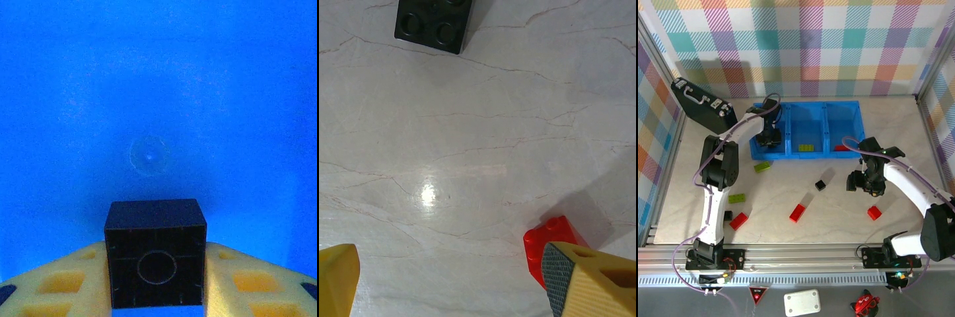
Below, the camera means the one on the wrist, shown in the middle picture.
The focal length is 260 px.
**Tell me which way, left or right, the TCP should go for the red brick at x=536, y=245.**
The red brick at x=536, y=245 lies to the gripper's right.

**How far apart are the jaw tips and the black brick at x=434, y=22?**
The distance from the fingertips to the black brick at x=434, y=22 is 10 centimeters.

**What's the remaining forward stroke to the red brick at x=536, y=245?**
The axial distance from the jaws to the red brick at x=536, y=245 is 5 centimeters.

